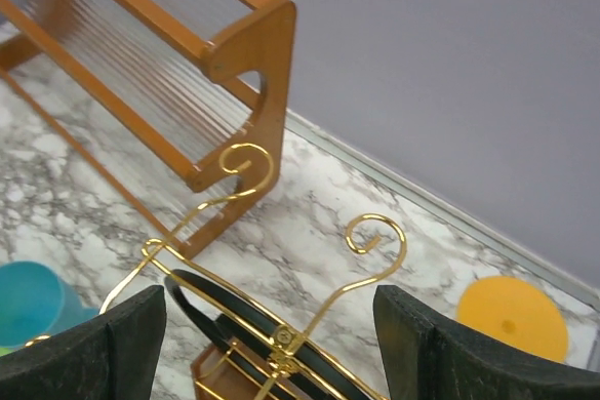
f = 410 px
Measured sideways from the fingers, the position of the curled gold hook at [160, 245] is three inches to the left.
